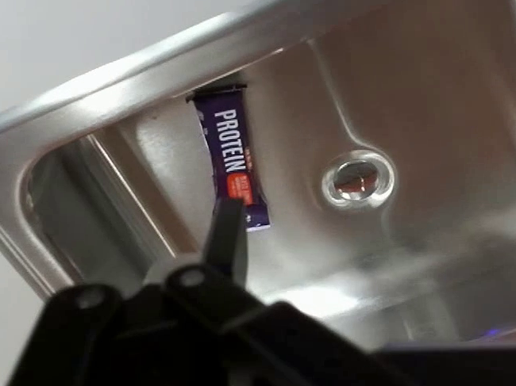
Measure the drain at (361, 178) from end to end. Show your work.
Physical size ≈ 6.7 cm
Edges: (322, 182), (394, 175)
Size in pixels = √((394 − 322)² + (182 − 175)²) = 72 px
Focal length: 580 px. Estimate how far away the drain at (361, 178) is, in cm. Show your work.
Depth = focal length × physical size / size in pixels = 580 × 6.7 / 72 = 54.0 cm
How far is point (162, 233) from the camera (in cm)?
52.1
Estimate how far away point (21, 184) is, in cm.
38.4
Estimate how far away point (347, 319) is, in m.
0.596
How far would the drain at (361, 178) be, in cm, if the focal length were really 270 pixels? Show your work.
Depth = focal length × physical size / size in pixels = 270 × 6.7 / 72 = 25.1 cm
